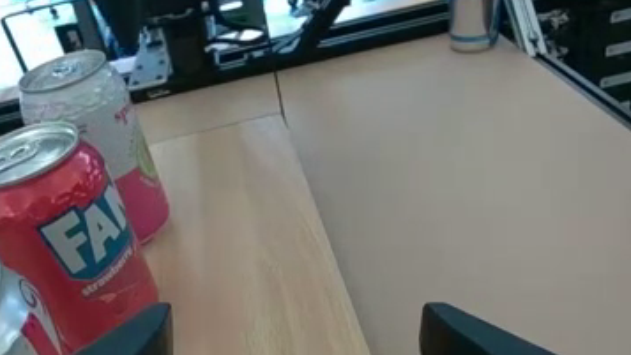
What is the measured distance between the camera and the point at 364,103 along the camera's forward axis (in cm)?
62.9

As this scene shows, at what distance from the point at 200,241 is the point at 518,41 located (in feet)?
1.55

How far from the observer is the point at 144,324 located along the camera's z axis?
3.53 inches

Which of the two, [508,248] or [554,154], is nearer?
[508,248]

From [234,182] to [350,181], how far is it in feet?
0.38

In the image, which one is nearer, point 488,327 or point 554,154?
point 488,327

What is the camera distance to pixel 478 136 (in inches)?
21.14

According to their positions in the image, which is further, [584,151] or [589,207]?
[584,151]

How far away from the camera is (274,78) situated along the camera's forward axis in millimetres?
719

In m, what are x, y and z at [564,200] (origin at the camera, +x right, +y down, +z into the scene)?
(0.182, 0.018, 0.446)

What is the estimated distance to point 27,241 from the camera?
24.3 cm

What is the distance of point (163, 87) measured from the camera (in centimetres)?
70.4

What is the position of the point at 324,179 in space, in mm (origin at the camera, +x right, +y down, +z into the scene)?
(6, 2, 516)

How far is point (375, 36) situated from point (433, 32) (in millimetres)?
75

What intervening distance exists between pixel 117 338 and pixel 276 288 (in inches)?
9.92

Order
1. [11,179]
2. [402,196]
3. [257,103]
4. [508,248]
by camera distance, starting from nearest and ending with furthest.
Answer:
[11,179]
[508,248]
[402,196]
[257,103]

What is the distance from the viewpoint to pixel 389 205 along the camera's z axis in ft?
1.54

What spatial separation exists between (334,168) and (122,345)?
450mm

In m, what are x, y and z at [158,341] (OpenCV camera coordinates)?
(-0.025, 0.026, 0.087)

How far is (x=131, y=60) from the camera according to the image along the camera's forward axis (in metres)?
0.79

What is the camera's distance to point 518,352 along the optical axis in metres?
0.09

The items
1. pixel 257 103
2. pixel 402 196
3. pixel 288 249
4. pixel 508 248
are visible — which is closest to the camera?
pixel 288 249

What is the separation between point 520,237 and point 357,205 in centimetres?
12.4
